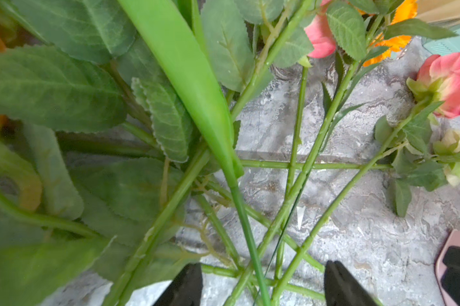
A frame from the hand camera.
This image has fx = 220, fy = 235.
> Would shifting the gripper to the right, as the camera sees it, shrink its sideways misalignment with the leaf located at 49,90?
no
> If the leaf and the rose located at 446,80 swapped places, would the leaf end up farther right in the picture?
yes
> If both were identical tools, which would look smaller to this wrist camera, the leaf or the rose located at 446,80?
the rose
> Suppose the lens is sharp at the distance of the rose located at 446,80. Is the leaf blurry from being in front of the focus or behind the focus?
in front of the focus
